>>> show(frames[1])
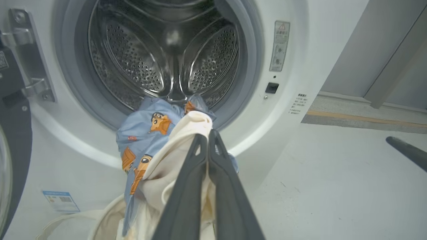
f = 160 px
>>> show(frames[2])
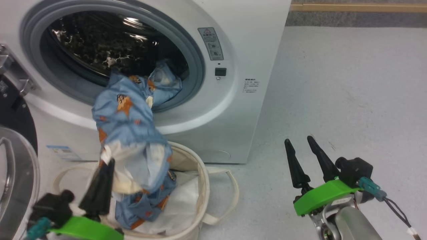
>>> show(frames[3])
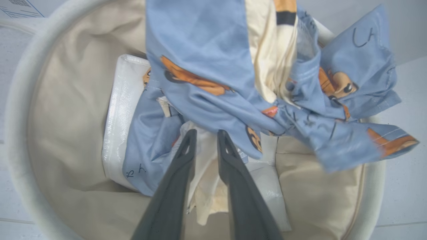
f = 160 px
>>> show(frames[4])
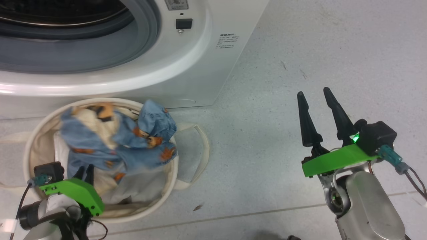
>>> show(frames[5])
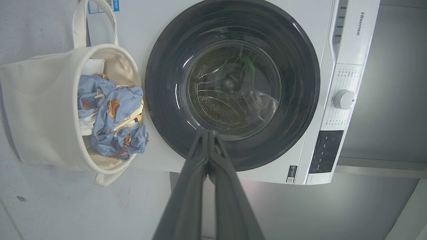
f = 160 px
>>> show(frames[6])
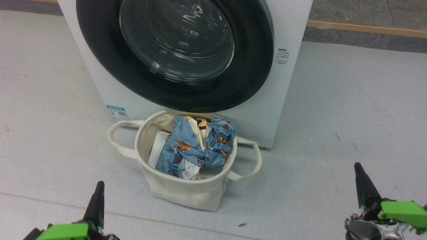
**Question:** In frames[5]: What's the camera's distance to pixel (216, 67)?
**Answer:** 50.9 cm

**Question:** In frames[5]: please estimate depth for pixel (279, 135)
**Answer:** 49.1 cm

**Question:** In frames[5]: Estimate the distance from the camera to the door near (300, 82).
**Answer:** 45.1 cm

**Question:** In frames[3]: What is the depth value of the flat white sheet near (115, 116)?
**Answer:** 20.8 cm

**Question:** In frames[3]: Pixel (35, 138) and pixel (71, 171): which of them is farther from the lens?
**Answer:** pixel (71, 171)

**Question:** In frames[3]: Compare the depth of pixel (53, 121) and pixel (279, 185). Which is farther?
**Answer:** pixel (279, 185)

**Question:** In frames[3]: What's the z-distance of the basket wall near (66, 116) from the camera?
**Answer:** 16.8 cm

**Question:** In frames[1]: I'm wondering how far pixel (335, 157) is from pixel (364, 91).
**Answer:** 132.0 cm

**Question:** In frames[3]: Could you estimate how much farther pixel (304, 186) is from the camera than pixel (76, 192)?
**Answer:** 3.6 cm

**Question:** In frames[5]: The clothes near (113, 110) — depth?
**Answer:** 38.1 cm

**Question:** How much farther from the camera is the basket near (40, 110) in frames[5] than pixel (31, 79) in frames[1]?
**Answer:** 6.1 cm

